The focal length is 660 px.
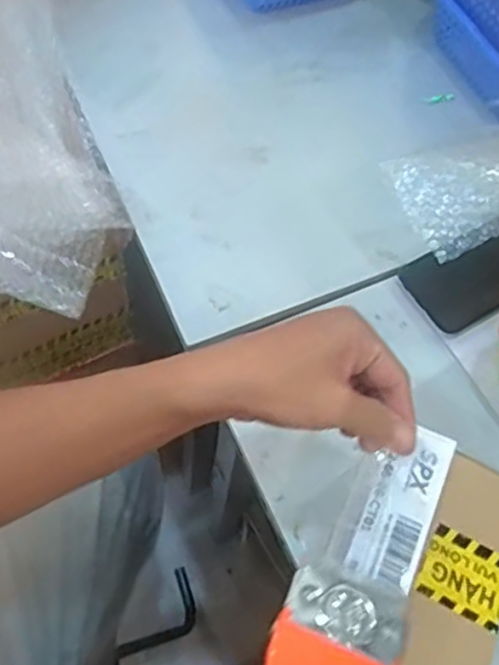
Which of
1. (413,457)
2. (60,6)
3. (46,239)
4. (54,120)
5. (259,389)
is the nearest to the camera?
(259,389)

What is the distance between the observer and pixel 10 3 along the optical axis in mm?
700

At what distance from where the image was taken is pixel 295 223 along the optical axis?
688 millimetres

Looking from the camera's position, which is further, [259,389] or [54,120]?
[54,120]

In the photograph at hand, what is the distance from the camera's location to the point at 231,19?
81.3 cm

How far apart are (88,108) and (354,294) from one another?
1.146ft

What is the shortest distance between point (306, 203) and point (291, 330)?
1.123 ft

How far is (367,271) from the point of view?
2.177 feet

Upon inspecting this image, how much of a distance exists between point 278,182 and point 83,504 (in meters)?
0.384

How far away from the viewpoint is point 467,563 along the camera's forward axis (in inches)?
17.59

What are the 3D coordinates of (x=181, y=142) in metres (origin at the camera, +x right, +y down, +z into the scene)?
(-0.076, -0.214, 0.724)

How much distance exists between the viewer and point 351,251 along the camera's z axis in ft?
2.214

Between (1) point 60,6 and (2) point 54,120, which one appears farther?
(1) point 60,6

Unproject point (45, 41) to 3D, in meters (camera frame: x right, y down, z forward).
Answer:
(-0.231, -0.330, 0.715)

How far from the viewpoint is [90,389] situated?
1.239 feet

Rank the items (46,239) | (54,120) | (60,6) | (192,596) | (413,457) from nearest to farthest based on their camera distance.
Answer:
(413,457) → (46,239) → (54,120) → (60,6) → (192,596)

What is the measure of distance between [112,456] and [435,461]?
0.722ft

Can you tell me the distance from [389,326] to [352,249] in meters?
0.094

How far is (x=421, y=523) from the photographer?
442 mm

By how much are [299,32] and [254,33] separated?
5.9 centimetres

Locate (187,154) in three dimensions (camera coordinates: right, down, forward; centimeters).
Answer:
(-6.8, -19.7, 71.4)

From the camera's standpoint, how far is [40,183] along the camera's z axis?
608 mm

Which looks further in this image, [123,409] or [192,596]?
[192,596]
